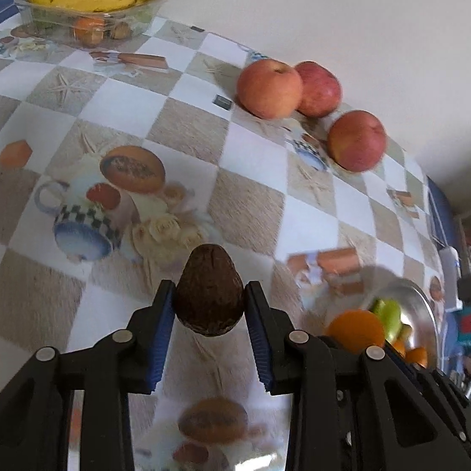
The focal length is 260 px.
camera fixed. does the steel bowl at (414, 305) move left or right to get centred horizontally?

Left

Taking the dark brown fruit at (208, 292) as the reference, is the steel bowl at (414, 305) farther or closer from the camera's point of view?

Farther

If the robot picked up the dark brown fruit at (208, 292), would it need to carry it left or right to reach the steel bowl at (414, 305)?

Right

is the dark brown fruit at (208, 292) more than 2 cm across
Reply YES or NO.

YES

